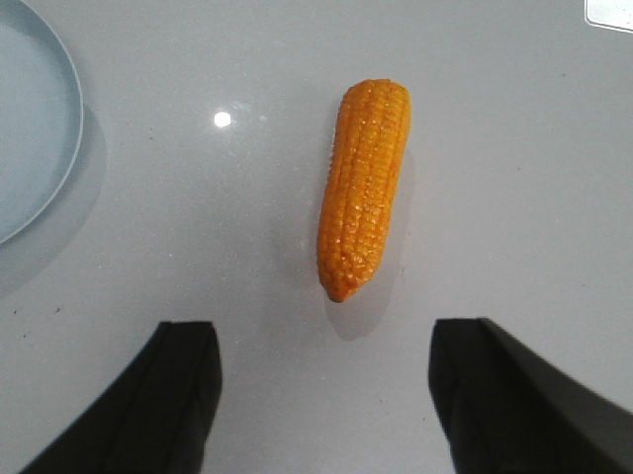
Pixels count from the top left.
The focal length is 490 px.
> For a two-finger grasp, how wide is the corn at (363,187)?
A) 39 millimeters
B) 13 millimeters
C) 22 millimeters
A)
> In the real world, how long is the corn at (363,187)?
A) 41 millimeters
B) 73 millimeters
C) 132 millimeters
C)
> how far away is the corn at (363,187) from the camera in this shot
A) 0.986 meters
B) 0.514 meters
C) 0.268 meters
C)
